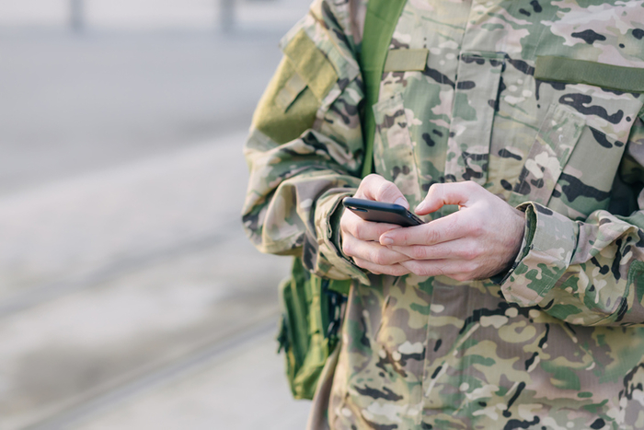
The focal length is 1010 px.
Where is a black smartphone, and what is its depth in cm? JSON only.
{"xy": [381, 212], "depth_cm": 102.7}
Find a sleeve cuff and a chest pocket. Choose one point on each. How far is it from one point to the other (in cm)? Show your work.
Sleeve cuff: at (540, 255), depth: about 104.4 cm
Chest pocket: at (579, 134), depth: about 108.9 cm
Gap in the image plane: about 13.9 cm
Depth gap = 108.9 - 104.4 = 4.5 cm
Straight-line distance = sqrt(gap in the image plane^2 + depth gap^2) = sqrt(13.9^2 + 4.5^2) = 14.6 cm
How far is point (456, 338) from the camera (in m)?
1.16
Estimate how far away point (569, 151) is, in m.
1.10
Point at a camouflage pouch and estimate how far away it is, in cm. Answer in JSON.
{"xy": [308, 326], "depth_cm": 140.6}
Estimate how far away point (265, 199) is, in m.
1.28
